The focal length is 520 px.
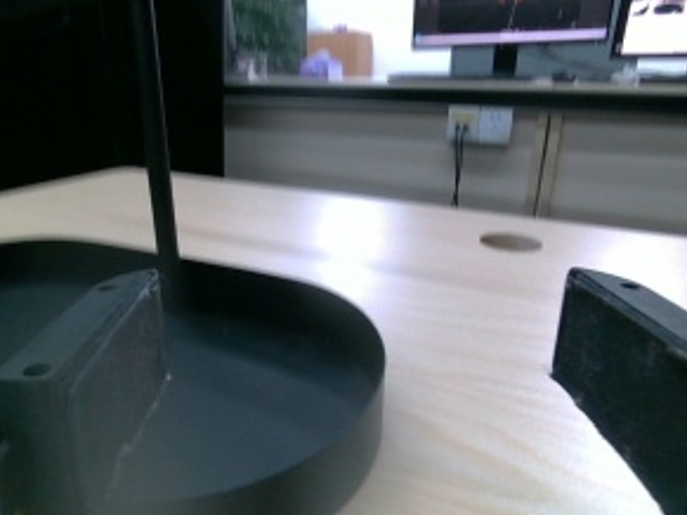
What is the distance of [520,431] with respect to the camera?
0.682 ft

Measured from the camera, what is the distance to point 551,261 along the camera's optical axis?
391 mm

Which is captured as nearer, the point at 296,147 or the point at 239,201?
the point at 239,201

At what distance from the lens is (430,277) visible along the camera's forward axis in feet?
1.18

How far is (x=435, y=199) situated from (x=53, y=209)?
1178 millimetres

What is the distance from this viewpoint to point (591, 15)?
1.52m

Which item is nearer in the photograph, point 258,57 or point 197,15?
point 197,15

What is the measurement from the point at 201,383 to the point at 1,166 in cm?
102.9

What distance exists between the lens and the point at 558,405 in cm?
22.5

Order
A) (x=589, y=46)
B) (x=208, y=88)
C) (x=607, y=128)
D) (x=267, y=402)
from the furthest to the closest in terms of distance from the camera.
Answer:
1. (x=589, y=46)
2. (x=208, y=88)
3. (x=607, y=128)
4. (x=267, y=402)

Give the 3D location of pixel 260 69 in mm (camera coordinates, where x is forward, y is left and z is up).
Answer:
(1934, 314, 710)

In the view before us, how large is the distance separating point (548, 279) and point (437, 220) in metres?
0.15

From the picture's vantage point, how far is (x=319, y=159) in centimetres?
166.8

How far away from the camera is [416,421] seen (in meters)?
0.21

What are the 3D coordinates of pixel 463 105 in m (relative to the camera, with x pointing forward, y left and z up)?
(1.400, -0.321, 0.409)

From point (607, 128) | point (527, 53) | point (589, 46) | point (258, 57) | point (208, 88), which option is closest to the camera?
point (607, 128)

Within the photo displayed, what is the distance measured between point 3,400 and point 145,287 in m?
0.04

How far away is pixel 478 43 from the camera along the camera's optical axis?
66.01 inches

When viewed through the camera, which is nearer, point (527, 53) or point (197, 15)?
point (197, 15)

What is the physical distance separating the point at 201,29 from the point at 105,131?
1.350 feet

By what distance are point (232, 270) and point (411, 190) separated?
1.33 m

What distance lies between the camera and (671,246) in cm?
42.4

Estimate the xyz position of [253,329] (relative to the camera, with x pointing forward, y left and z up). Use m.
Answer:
(0.272, 0.048, -0.038)
